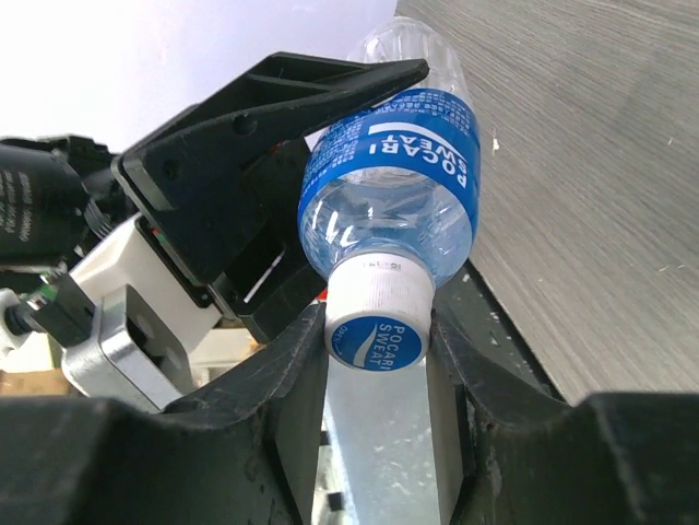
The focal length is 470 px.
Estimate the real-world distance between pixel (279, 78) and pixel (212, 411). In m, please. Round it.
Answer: 0.19 metres.
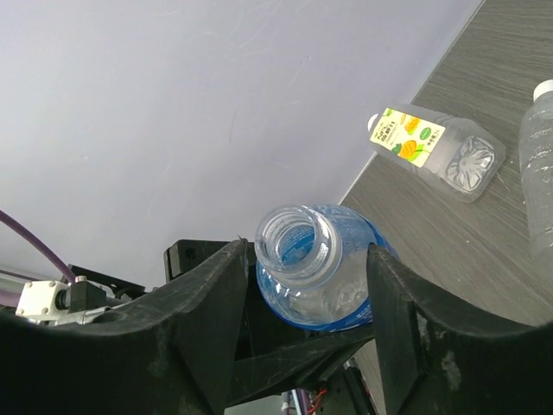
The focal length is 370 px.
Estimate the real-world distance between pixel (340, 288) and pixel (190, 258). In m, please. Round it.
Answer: 0.11 metres.
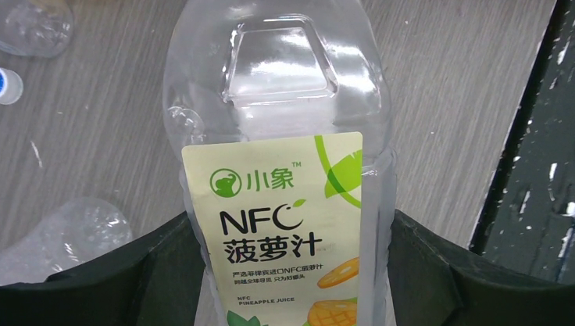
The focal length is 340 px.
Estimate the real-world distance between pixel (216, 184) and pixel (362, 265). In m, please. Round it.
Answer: 0.06 metres.
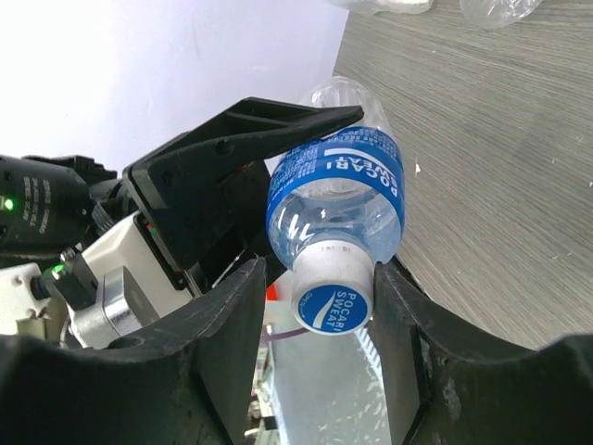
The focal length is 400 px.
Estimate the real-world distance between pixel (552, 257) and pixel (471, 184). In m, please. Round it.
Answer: 0.11 metres.
